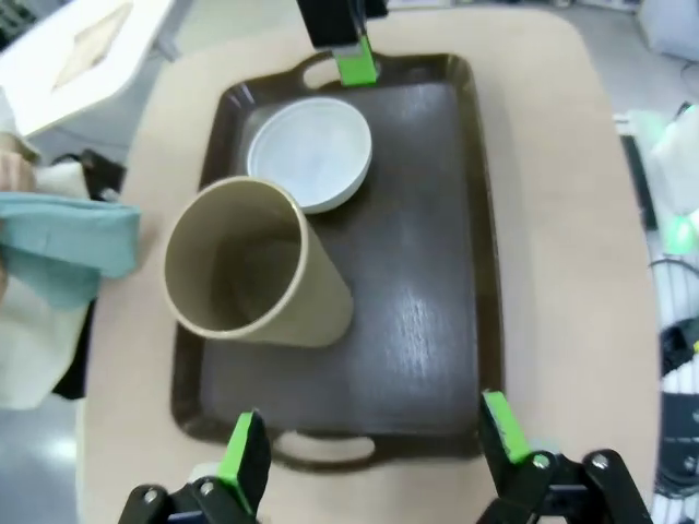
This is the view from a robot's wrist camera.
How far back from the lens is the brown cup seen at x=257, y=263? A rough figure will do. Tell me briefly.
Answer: Looks like 0.28 metres.
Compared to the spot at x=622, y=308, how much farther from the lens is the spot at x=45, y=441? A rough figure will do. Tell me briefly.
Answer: Something like 1.06 metres.
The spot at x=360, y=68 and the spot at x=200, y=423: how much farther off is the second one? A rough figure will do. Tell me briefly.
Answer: By about 0.10 metres.
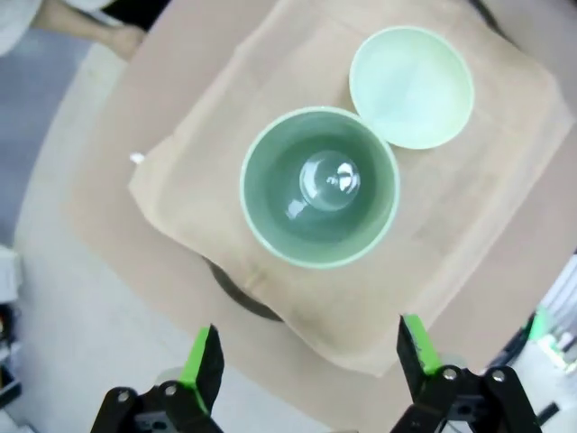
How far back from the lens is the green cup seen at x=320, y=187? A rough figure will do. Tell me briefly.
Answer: Looks like 0.31 metres.
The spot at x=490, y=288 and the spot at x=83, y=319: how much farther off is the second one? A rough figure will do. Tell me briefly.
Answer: By about 1.17 metres.
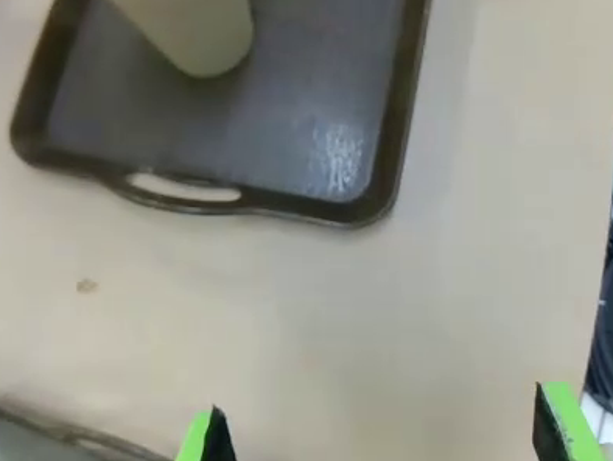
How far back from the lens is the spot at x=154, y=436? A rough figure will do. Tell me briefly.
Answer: Looks like 0.37 metres.
